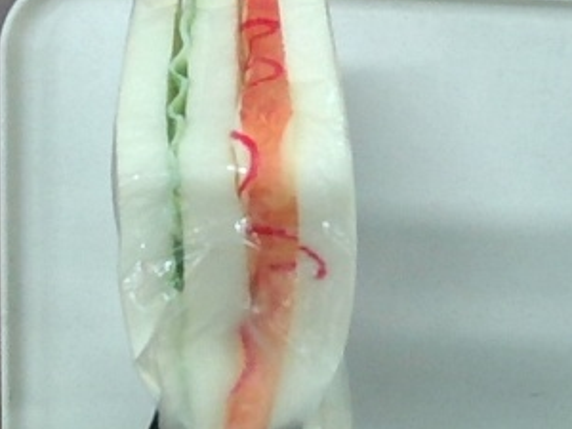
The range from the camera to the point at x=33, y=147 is 12.4 inches.
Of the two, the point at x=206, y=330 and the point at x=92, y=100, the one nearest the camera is the point at x=206, y=330.
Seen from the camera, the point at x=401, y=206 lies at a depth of 12.5 inches.
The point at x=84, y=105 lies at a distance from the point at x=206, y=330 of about 8.0 inches.
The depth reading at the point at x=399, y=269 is 12.7 inches.
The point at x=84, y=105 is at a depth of 12.2 inches.
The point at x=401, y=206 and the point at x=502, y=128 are 2.1 inches apart.
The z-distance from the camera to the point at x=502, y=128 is 12.3 inches.
